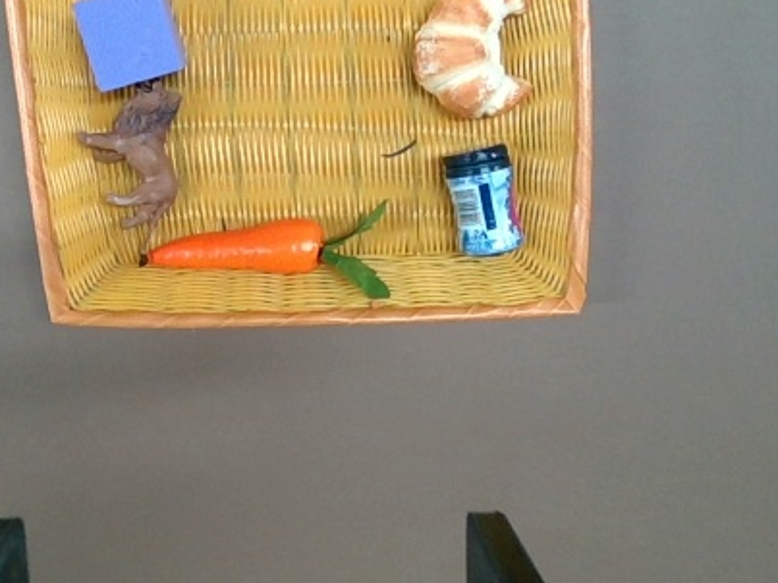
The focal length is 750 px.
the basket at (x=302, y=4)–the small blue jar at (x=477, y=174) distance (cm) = 18.2
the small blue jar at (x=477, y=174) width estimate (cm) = 4.3
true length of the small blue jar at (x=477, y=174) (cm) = 7.7
